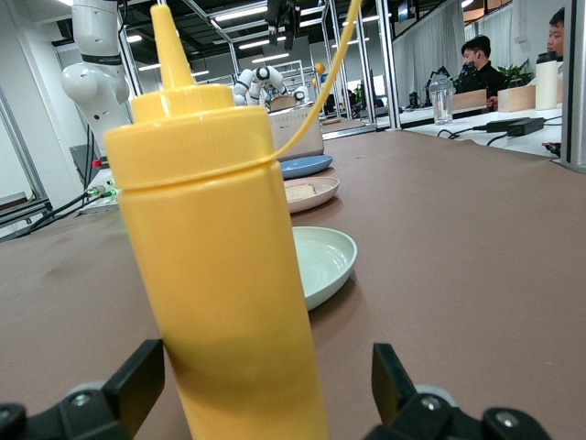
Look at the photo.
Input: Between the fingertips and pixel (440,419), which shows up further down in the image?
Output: Pixel (440,419)
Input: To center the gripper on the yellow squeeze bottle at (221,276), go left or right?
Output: Left
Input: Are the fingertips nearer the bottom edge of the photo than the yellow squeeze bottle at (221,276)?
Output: Yes
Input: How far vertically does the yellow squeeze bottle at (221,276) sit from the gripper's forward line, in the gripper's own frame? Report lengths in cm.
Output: Up 5.0 cm
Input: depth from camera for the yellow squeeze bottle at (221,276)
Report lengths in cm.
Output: Approx. 10.6 cm
